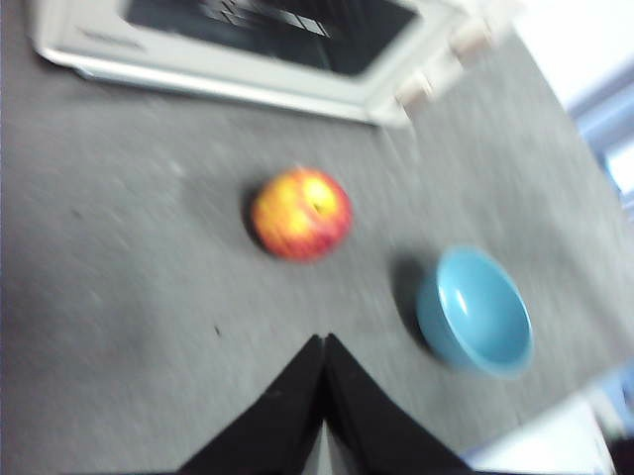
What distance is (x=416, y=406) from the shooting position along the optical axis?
0.391 m

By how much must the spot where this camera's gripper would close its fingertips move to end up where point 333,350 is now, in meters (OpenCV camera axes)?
(0.001, 0.000, -0.004)

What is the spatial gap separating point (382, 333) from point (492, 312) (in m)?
0.132

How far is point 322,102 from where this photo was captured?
46.1 centimetres

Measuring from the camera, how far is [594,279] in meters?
0.699

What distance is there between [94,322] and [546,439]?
1.451ft

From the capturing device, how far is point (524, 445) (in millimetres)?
443

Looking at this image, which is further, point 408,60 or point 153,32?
point 408,60

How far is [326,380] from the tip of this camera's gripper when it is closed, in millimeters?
11

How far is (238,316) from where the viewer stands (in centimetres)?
33.6

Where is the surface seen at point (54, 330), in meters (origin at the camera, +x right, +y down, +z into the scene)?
(-0.158, 0.054, 0.266)

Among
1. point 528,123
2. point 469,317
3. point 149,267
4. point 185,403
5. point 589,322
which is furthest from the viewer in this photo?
point 528,123

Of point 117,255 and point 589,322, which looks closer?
point 117,255

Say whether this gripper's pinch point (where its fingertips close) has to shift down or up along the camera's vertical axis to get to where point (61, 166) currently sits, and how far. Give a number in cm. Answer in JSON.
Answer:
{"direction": "up", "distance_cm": 7.9}

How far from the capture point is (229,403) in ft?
0.993

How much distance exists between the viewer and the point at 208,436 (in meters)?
0.287

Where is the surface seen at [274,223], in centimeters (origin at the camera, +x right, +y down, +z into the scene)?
(-3.7, -1.1, 33.8)

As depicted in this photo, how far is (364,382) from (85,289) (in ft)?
0.798

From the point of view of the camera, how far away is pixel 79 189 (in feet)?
1.027

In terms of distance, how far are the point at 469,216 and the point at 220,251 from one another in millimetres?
353

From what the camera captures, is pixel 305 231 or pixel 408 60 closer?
pixel 305 231

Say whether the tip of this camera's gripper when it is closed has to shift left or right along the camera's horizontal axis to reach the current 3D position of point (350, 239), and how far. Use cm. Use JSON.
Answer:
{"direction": "right", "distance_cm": 2.4}

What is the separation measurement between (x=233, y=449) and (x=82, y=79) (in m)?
0.364

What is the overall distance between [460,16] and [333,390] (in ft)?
1.279

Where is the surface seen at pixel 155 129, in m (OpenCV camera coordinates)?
(-0.139, -0.090, 0.371)

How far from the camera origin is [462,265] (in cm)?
45.1

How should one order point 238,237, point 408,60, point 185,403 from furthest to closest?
point 408,60
point 238,237
point 185,403
